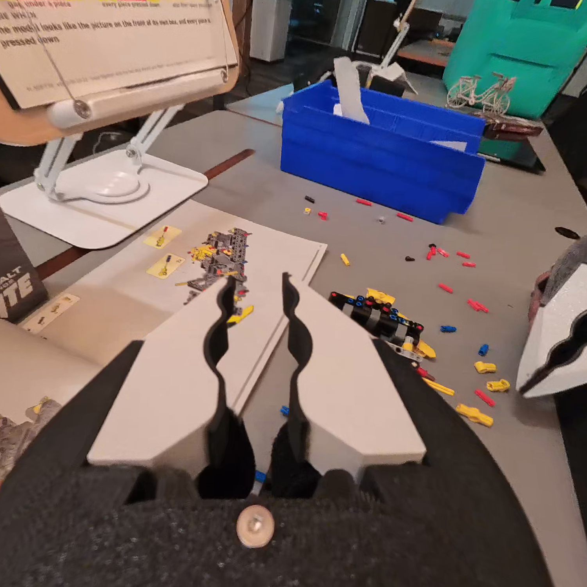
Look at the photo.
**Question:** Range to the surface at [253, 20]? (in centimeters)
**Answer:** 435.2 centimeters

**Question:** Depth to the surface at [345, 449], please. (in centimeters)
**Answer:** 6.5 centimeters

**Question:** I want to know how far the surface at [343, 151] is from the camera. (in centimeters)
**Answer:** 47.6 centimeters

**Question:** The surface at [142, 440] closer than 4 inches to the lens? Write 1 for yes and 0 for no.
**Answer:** 1

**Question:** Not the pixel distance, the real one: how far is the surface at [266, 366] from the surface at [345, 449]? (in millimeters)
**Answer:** 197 millimeters

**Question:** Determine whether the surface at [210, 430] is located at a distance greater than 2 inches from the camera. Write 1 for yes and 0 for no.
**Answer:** 1

